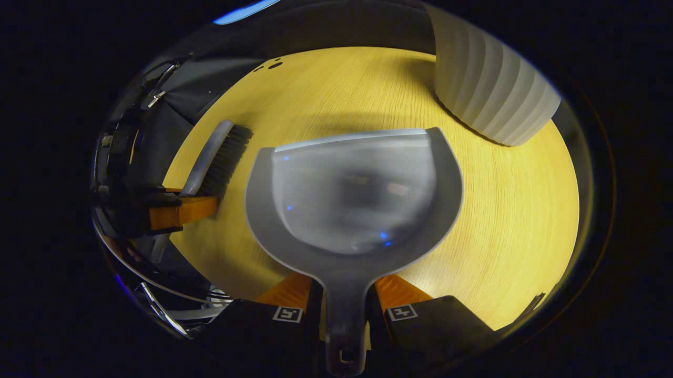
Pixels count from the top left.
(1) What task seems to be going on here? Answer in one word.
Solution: sweeping
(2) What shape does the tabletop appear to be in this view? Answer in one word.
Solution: oval
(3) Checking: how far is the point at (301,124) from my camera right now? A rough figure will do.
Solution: Close to 20 cm.
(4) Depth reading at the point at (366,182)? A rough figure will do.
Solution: It's about 16 cm away.
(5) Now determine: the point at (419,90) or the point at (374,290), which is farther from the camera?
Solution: the point at (419,90)
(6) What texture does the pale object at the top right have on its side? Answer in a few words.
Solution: curved ridges
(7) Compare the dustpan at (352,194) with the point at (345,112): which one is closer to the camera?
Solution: The dustpan at (352,194), it seems.
